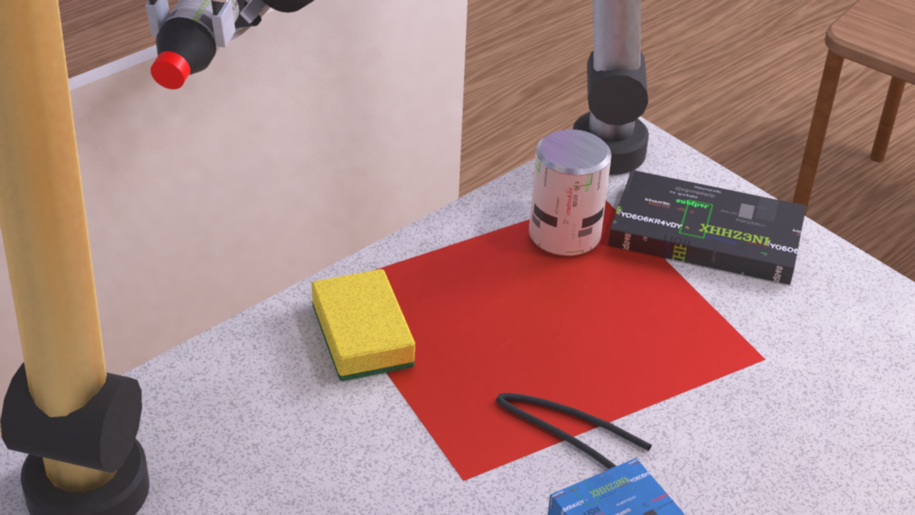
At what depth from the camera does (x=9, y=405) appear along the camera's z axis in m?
1.106

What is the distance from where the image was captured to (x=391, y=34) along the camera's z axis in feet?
5.774

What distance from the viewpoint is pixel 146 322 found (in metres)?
1.725

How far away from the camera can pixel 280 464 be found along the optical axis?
1230 millimetres

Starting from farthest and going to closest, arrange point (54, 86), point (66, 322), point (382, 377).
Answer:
point (382, 377), point (66, 322), point (54, 86)

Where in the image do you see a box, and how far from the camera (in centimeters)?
[708,227], 146.1 centimeters

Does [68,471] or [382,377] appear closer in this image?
[68,471]

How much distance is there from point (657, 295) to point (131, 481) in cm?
54.4

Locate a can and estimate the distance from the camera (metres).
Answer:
(569,192), 1.396 metres

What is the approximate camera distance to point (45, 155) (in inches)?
37.83

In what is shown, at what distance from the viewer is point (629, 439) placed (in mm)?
1260

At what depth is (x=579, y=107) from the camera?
293.3cm

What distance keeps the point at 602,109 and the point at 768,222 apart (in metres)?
0.209

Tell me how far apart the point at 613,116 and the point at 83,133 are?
0.559 meters

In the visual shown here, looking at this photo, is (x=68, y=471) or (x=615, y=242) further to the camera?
(x=615, y=242)

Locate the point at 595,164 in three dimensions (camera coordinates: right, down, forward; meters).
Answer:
(0.134, -0.090, 1.389)

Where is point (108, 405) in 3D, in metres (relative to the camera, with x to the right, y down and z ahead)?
(-0.267, 0.114, 1.098)

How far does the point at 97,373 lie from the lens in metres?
1.097

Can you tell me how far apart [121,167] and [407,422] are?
1.654ft
